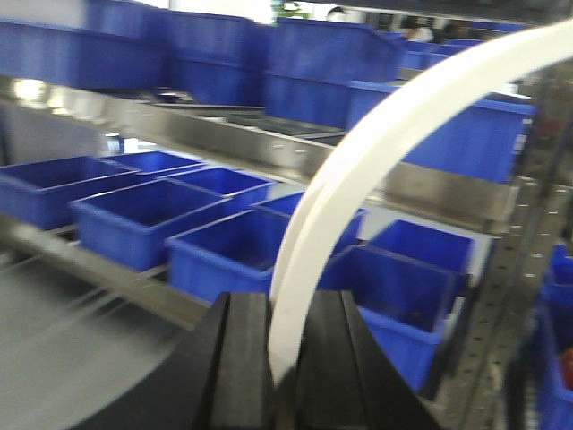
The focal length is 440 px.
**Is the spot at pixel (36,268) farther from the camera than the white curved PVC pipe @ (358,170), or is it the other way around?**
the spot at pixel (36,268)

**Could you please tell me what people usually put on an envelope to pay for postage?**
A stamp

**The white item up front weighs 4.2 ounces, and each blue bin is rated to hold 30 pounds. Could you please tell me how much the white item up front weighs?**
4.2 ounces

**From where this photo was taken, how far away is the spot at pixel (539,241)? Roughly is fine.**
99 cm

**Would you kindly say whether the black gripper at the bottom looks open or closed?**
The gripper looks closed, with its black fingers together at the bottom of the view.

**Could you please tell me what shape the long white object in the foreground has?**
It is a long, smooth curve, like an arc.

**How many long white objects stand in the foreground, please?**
Just one

**Does the spot at pixel (140,105) appear deeper in the image than the spot at pixel (390,175)? Return a boolean.**
true

